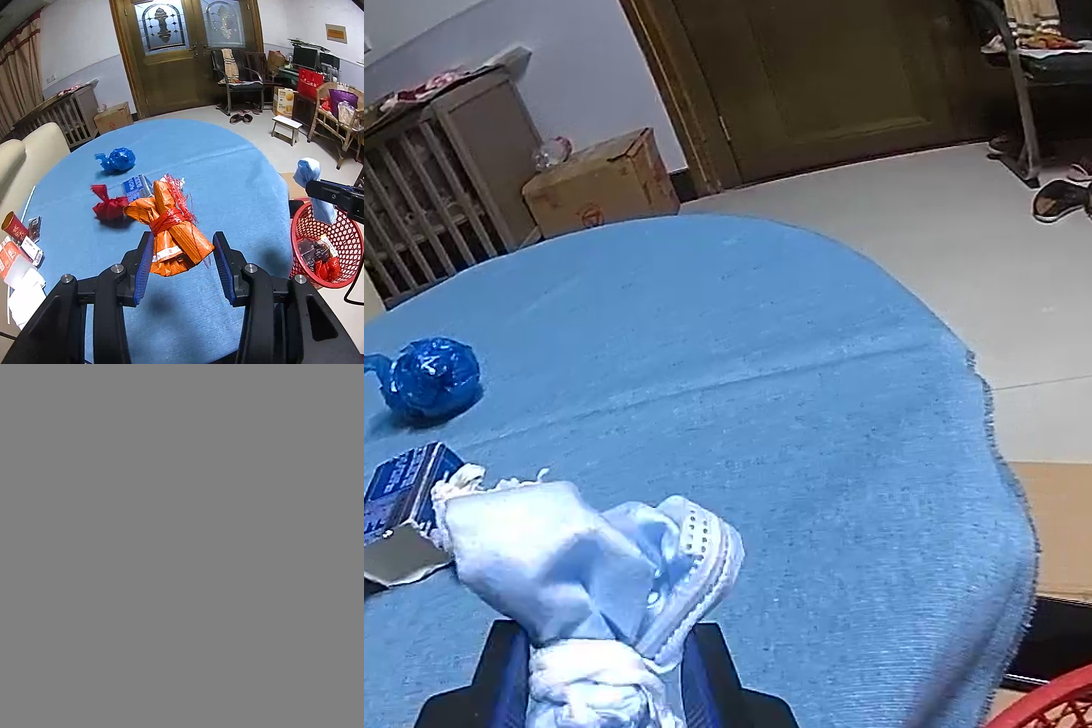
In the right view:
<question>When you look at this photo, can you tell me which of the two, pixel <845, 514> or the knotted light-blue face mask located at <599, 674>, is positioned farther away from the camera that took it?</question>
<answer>pixel <845, 514></answer>
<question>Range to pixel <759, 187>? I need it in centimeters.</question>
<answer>268.4cm</answer>
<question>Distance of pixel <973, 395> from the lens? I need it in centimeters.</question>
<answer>37.7cm</answer>
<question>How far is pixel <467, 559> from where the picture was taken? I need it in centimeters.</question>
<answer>10.4cm</answer>
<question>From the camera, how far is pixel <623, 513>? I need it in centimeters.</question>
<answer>12.1cm</answer>
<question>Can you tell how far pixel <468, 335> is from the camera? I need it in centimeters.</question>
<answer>64.8cm</answer>
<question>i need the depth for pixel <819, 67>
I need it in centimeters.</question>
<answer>244.3cm</answer>
